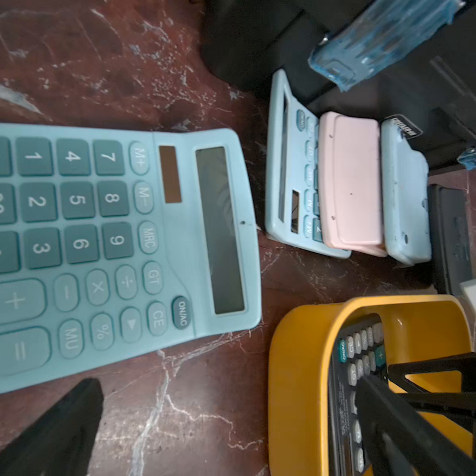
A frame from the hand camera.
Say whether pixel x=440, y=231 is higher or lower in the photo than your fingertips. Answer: Higher.
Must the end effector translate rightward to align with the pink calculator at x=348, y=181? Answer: Yes.
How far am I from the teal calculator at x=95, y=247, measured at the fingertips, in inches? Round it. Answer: Around 4 inches.
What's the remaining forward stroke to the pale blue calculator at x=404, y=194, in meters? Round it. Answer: Around 0.18 meters.
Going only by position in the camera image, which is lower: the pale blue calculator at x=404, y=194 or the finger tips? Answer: The finger tips.
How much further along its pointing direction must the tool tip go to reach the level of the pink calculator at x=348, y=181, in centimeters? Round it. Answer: Around 17 centimeters.
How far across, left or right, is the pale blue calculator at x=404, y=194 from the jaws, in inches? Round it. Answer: 7 inches to the right.
